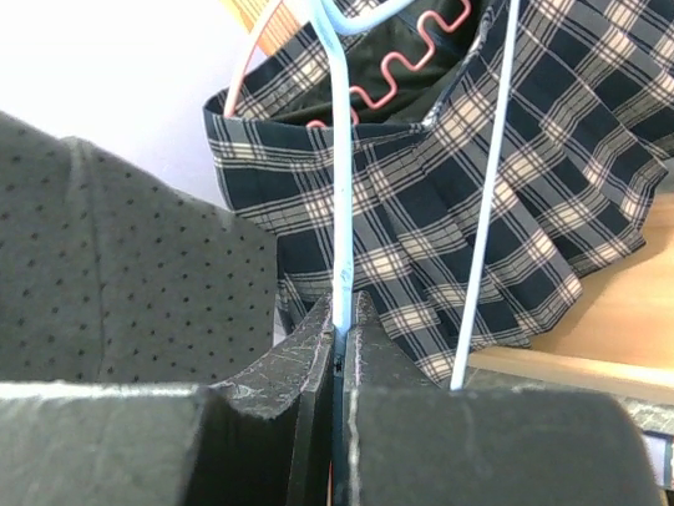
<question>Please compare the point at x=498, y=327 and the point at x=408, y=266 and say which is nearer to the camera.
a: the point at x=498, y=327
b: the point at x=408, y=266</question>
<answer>b</answer>
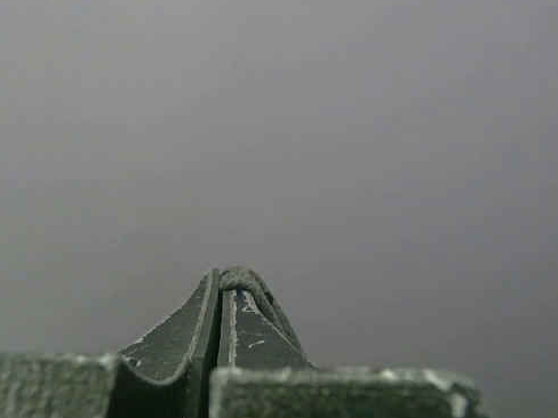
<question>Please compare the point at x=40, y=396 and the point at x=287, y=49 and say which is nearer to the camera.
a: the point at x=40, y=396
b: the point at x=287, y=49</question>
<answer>a</answer>
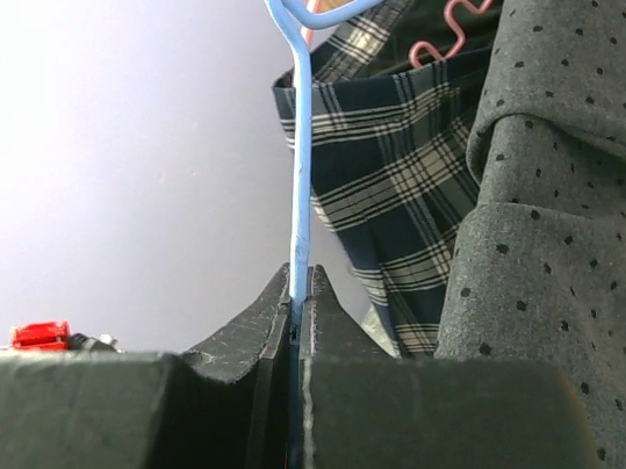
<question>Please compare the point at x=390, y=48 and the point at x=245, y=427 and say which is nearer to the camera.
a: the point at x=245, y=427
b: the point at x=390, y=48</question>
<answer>a</answer>
